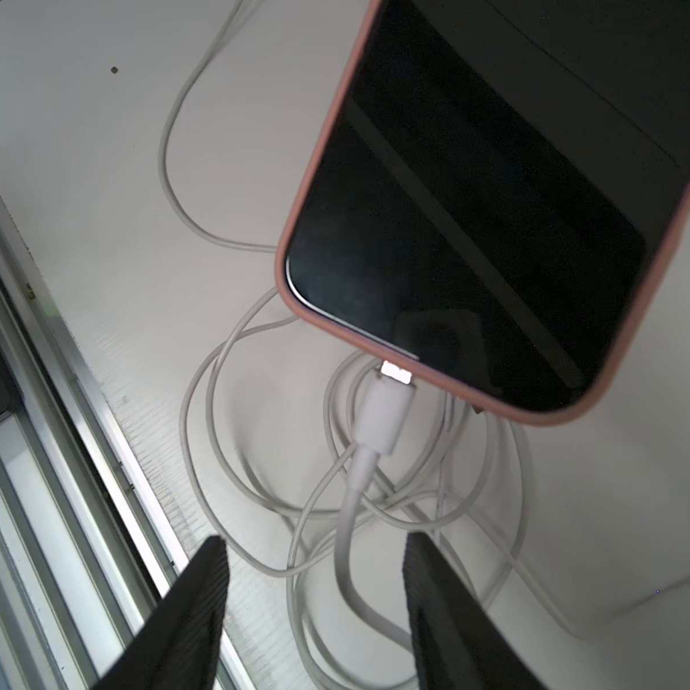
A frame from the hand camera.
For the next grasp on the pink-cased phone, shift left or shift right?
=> right
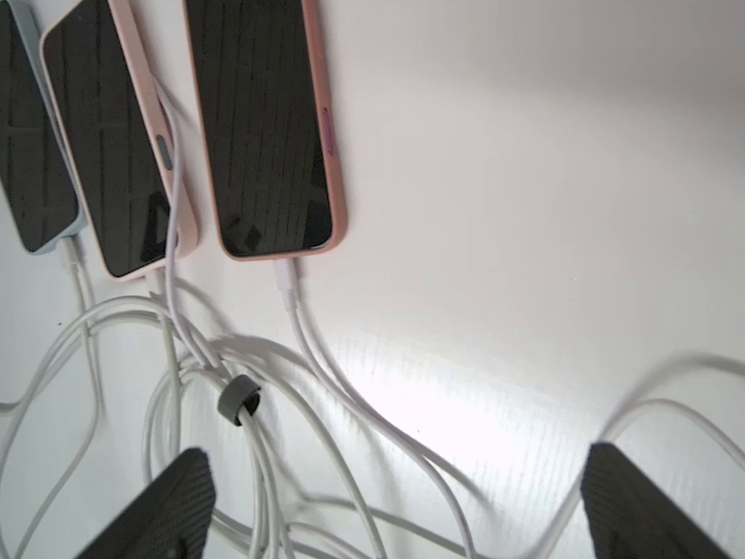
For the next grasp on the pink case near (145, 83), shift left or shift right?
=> left
